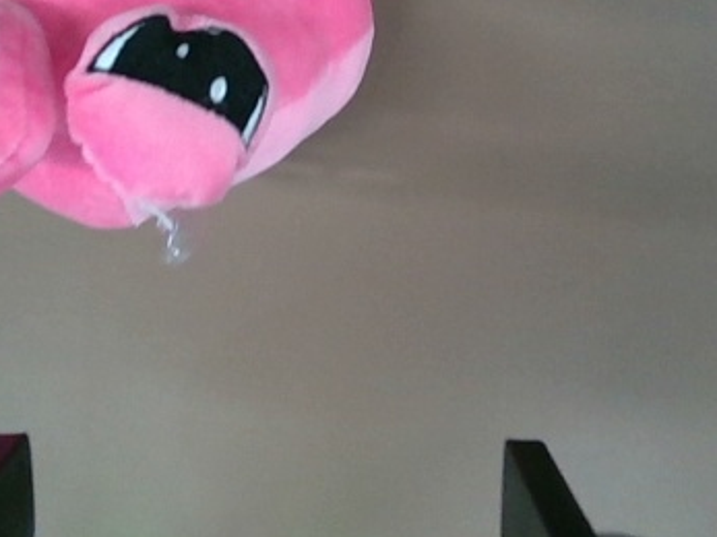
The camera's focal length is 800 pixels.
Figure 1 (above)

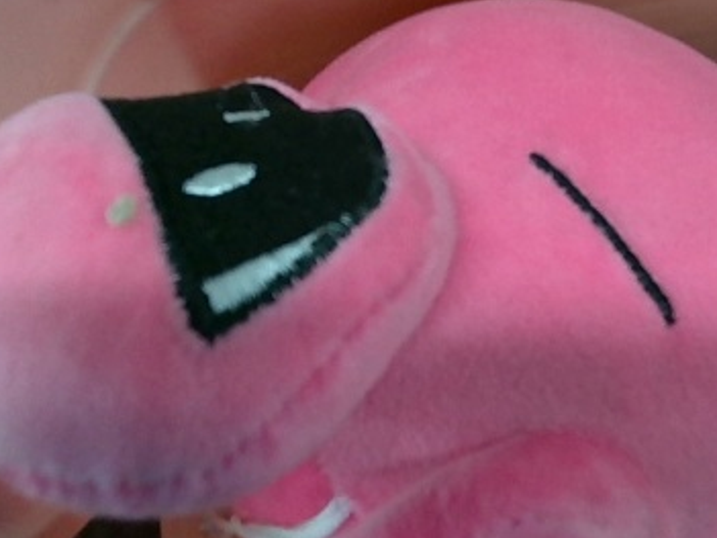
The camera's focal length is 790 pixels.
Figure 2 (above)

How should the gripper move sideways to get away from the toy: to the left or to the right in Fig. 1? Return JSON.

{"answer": "right"}

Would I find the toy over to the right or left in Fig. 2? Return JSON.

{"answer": "right"}

